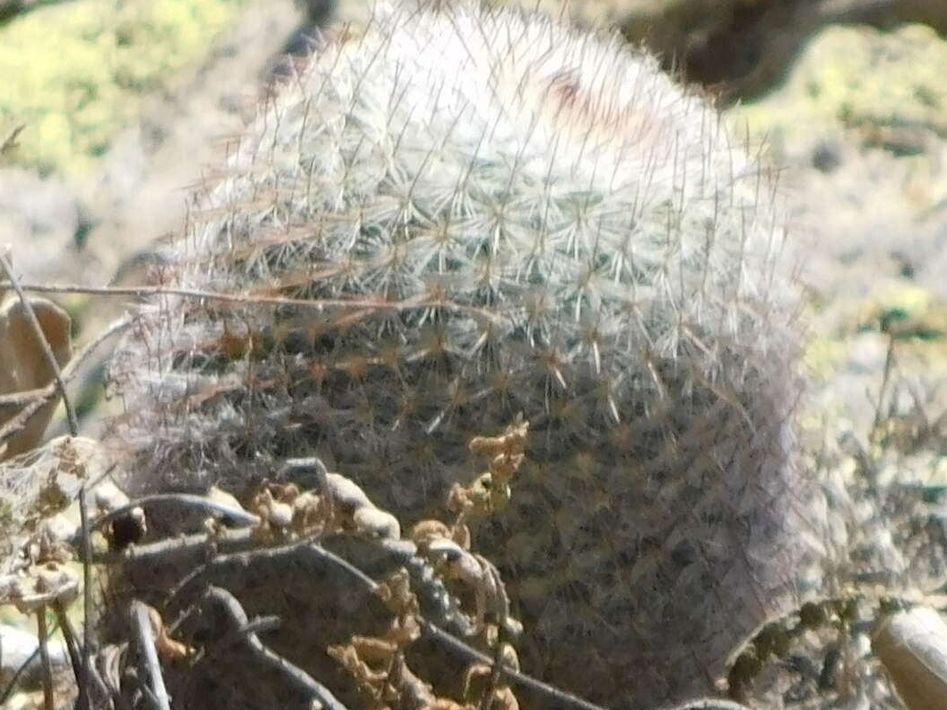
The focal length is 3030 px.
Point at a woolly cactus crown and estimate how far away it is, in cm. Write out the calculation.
Position in the image: (500, 313)
Opposite edges: (243, 133), (796, 548)
Size in the image = sqrt((796 - 243)**2 + (548 - 133)**2) = 691 px
Physical size ~ 9.7 cm
Distance from the camera = focal length * physical size / size in the image = 3030 * 9.7 / 691 = 42.5 cm
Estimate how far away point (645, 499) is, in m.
0.428
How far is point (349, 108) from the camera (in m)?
0.433
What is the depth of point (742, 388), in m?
0.435
